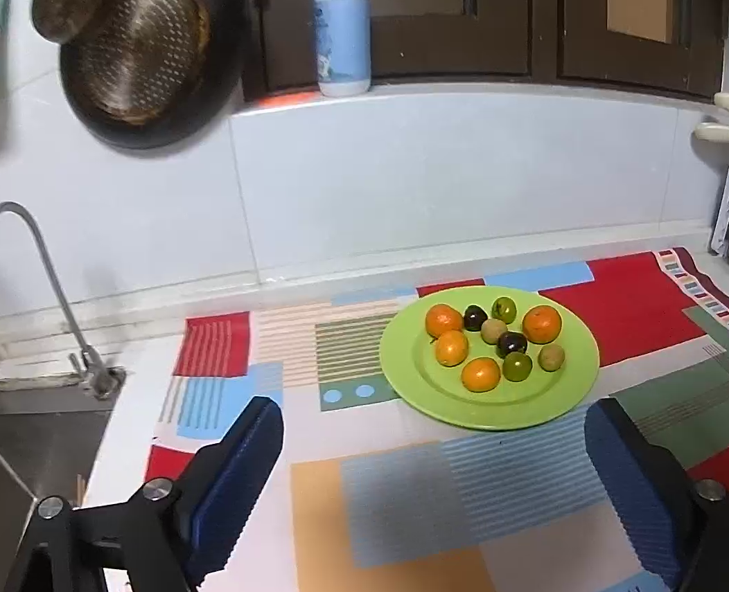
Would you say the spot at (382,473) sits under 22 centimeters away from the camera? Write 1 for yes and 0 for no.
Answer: 0
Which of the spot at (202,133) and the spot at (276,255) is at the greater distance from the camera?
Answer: the spot at (276,255)
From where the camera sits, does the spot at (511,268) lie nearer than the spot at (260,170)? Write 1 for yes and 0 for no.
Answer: 0
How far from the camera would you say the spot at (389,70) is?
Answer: 46 centimeters
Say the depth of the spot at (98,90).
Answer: 33 centimeters
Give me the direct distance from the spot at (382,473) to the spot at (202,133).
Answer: 38 centimeters
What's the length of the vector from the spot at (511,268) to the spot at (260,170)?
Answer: 33 centimeters
